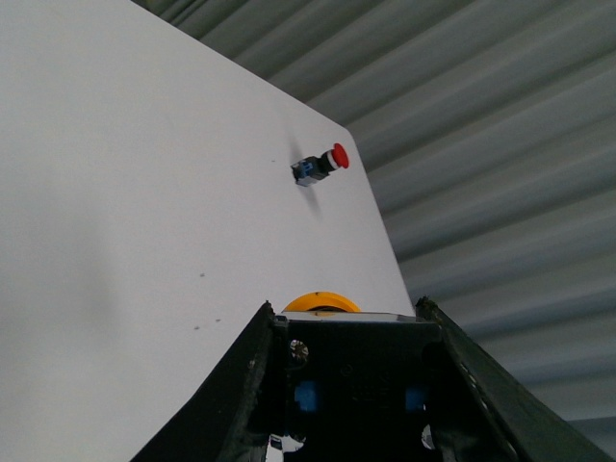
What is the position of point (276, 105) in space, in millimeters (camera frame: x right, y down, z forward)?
(-54, -226, 660)

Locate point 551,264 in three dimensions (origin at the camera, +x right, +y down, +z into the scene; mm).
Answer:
(545, 62, 855)

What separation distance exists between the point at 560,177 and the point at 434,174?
26.6cm

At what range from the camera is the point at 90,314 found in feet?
0.796

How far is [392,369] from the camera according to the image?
7.7 cm

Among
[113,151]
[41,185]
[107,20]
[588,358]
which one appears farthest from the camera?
[588,358]

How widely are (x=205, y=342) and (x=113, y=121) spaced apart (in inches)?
7.91

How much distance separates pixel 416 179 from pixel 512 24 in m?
0.397

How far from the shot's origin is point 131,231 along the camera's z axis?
0.296m

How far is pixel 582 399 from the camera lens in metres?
0.840

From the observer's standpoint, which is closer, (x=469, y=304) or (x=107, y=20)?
(x=107, y=20)

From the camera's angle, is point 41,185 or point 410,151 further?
point 410,151

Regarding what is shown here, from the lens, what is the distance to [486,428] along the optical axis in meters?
0.066

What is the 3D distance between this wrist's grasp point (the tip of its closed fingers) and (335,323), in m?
0.024

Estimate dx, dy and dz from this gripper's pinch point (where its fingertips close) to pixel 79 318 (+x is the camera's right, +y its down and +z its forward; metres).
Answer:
(-0.151, 0.029, 0.134)

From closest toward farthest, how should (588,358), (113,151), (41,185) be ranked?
(41,185) < (113,151) < (588,358)

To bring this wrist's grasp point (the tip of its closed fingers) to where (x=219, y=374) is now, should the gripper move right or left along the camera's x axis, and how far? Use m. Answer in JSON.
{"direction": "left", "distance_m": 0.025}

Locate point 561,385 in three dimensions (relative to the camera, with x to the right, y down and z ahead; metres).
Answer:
(0.571, 0.335, 0.856)

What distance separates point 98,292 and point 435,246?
0.824 meters

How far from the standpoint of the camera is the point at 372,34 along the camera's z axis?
0.922m

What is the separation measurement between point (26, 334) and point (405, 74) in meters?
0.950

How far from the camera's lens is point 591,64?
2.645ft

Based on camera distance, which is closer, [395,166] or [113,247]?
[113,247]

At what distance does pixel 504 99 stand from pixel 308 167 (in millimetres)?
588

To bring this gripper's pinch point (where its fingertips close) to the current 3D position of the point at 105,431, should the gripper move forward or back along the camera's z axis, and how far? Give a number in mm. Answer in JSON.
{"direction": "forward", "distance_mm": 120}

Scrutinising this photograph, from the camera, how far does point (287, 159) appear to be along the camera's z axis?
59.0cm

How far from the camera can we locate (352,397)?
0.076 meters
